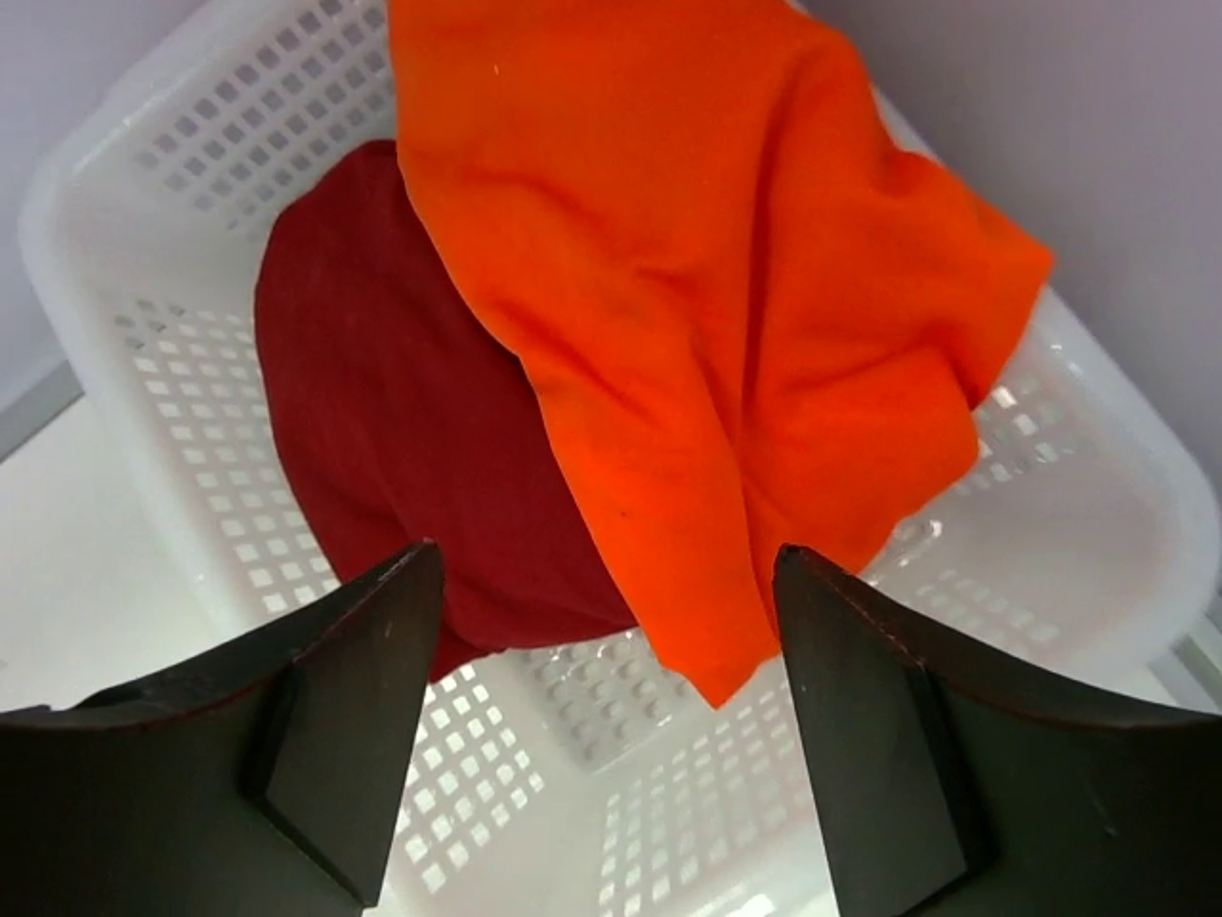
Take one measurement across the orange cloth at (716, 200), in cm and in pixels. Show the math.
True size ≈ 12.4 cm
Endpoints: (530, 378), (860, 63)
Size in the image = sqrt((860 - 530)^2 + (378 - 63)^2) = 456 px
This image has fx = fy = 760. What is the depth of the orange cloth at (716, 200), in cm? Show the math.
Distance from the camera = focal length * true size / size in the image = 760 * 12.4 / 456 = 20.7 cm
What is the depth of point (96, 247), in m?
0.285
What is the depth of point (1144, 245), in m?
0.220
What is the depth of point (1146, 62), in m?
0.181
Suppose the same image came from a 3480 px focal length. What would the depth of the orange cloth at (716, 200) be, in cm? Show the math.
Distance from the camera = focal length * true size / size in the image = 3480 * 12.4 / 456 = 94.6 cm
